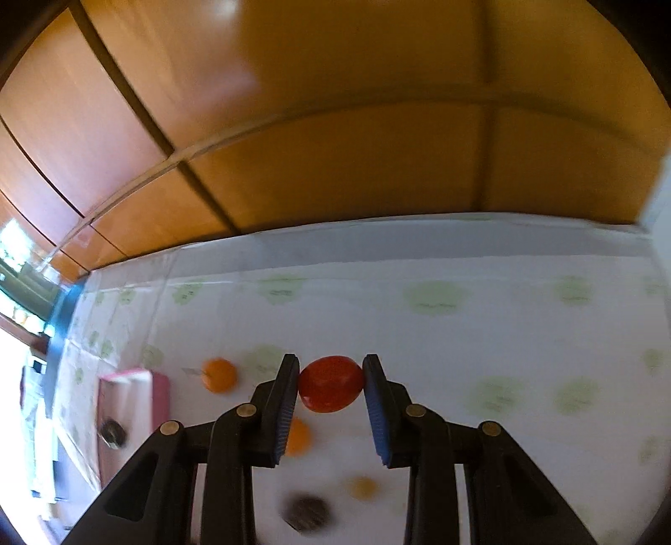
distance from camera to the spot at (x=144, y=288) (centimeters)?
Roughly 40 cm from the viewpoint.
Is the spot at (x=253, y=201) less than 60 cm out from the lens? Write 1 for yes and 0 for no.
1
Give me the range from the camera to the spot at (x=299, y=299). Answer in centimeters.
It's about 29 cm away.
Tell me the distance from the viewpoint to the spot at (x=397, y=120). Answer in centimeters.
It's about 21 cm away.
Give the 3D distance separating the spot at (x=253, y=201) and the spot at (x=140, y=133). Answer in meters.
The distance is about 0.20 m.
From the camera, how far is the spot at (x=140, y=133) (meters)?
Approximately 0.22 m.
